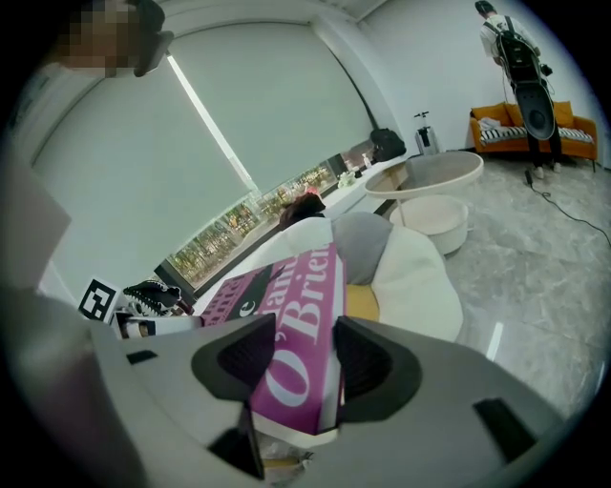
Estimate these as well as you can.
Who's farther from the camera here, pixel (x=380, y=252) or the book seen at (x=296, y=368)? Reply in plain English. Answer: Comparing how far pixel (x=380, y=252) and the book seen at (x=296, y=368) are from the camera, the farther is pixel (x=380, y=252).
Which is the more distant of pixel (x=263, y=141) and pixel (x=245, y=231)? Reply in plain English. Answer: Of pixel (x=263, y=141) and pixel (x=245, y=231), the more remote from the camera is pixel (x=245, y=231).
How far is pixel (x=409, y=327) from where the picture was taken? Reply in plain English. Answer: Pixel (x=409, y=327) lies at roughly 289 millimetres from the camera.
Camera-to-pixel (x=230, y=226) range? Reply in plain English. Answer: The camera is separated from pixel (x=230, y=226) by 986 millimetres.
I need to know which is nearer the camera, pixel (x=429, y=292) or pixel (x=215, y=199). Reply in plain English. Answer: Looking at pixel (x=429, y=292) and pixel (x=215, y=199), the camera sits closer to pixel (x=429, y=292).
